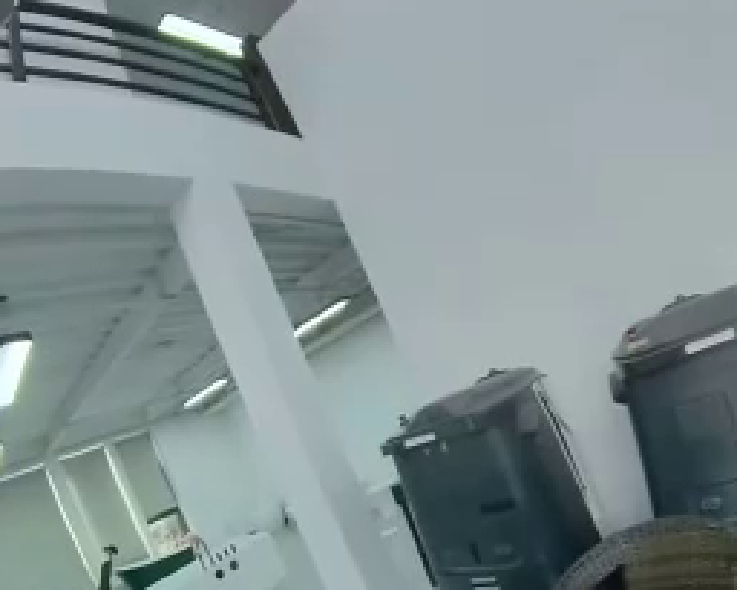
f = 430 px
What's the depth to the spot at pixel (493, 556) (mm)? Somewhere near 1309 mm.
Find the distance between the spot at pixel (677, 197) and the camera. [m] It's 1.675 m away.
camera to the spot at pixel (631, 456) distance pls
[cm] Roughly 178.4 cm.
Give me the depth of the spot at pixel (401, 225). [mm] 2413 mm from the camera.
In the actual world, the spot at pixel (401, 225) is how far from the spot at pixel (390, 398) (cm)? I get 338.3 cm.
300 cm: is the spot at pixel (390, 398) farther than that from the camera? Yes
